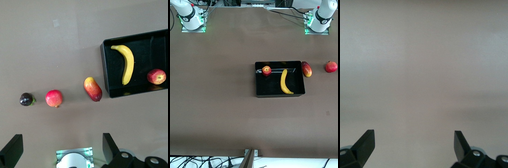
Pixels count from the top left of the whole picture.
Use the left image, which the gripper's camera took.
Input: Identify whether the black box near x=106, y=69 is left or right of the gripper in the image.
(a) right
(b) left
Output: (a)
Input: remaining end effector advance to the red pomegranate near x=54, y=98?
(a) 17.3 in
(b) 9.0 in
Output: (a)
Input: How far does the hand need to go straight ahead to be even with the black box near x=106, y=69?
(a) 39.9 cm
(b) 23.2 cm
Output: (a)
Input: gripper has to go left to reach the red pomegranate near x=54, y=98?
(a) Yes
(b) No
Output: (a)
